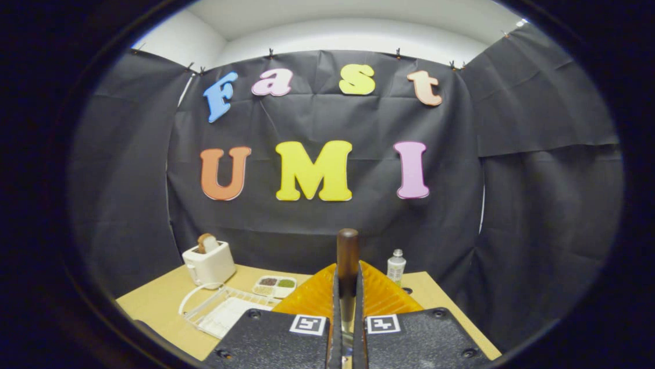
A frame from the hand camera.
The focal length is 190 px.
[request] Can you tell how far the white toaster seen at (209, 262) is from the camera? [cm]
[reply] 50.5 centimetres from the camera.
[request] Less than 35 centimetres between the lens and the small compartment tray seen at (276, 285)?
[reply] No.
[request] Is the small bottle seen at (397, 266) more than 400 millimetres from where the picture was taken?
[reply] Yes.
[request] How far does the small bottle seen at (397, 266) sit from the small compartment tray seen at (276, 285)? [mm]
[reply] About 451 millimetres.
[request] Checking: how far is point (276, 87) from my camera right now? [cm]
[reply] Its depth is about 81.9 centimetres.
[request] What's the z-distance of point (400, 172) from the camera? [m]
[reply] I'd say 0.790 metres.
